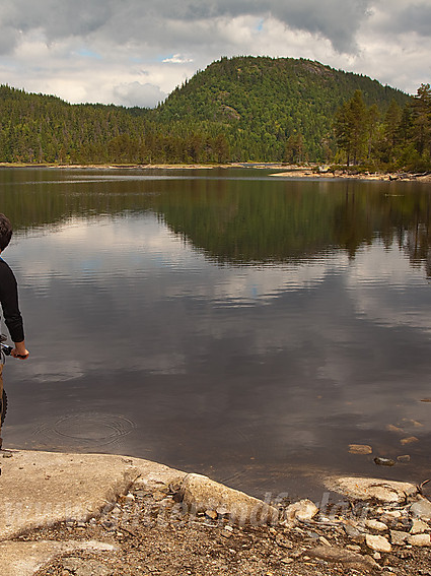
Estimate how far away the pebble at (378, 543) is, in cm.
630.9
